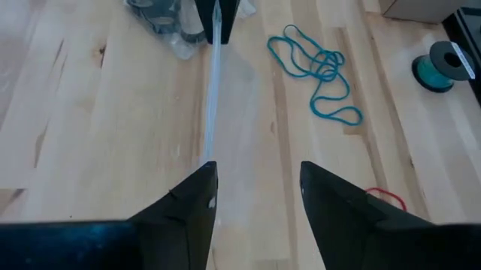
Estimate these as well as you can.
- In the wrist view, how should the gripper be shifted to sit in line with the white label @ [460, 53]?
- 30.6 cm to the right, 4.1 cm up
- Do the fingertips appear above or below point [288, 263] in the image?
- above
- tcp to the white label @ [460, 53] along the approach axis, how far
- 27.1 cm
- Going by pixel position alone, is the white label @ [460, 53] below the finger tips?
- no
